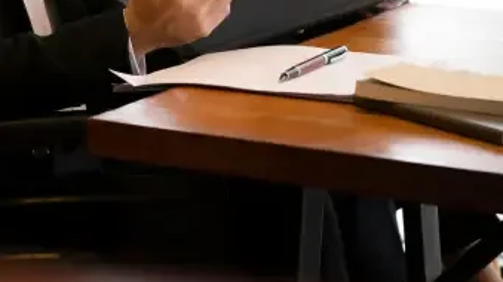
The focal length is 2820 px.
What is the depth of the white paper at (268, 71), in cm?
301.0
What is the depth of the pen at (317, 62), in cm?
304.2
